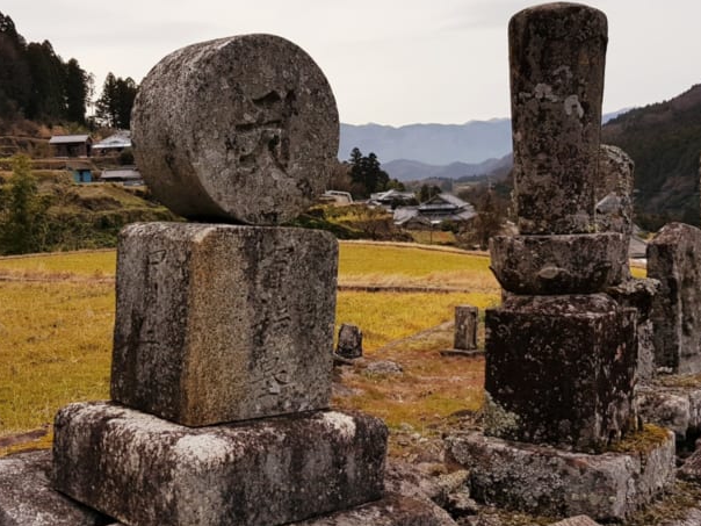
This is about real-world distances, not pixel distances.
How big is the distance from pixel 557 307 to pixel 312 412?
6.84 ft

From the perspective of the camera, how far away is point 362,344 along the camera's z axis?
1761 centimetres

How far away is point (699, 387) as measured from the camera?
737 centimetres

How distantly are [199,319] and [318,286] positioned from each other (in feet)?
2.19

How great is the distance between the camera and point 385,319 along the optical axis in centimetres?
2197

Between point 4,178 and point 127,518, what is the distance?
82.1 metres

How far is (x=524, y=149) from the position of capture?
5529 millimetres

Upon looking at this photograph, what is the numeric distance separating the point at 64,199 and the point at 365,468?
72.5 m

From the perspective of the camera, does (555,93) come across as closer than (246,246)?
No

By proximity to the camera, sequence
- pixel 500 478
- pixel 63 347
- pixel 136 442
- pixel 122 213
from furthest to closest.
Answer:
pixel 122 213 > pixel 63 347 > pixel 500 478 > pixel 136 442

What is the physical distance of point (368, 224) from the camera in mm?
68903

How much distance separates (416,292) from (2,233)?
42184 mm

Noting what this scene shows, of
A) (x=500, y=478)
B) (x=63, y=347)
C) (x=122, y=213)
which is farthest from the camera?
(x=122, y=213)

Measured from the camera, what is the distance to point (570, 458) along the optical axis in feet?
16.2

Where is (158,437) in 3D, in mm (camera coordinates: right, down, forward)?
(-792, 716, 3213)

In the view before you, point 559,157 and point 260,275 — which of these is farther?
point 559,157

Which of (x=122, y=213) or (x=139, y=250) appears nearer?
(x=139, y=250)

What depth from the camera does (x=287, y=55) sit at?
370 cm

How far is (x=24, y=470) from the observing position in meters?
3.88

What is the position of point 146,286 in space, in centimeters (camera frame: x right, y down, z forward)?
(-93, 11, 356)

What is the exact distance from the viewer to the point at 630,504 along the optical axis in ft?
16.3

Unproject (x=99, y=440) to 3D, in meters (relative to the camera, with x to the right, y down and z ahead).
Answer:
(-1.12, 0.79, 3.47)

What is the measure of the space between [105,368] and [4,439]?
4.93m
